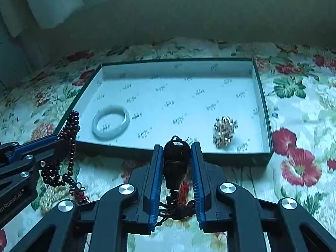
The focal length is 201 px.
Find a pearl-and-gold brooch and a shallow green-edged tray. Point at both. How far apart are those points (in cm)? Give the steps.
Pearl-and-gold brooch: pixel (224, 132), depth ≈ 27.5 cm
Shallow green-edged tray: pixel (263, 111), depth ≈ 28.2 cm
Offset in the image plane ≈ 6.8 cm
Depth offset = 28.2 - 27.5 = 0.7 cm
Distance = √(offset in the image plane² + depth offset²) = √(6.8² + 0.7²) = 6.8 cm
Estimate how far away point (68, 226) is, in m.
0.05
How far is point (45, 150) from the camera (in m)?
0.14
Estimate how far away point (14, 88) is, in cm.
51.8
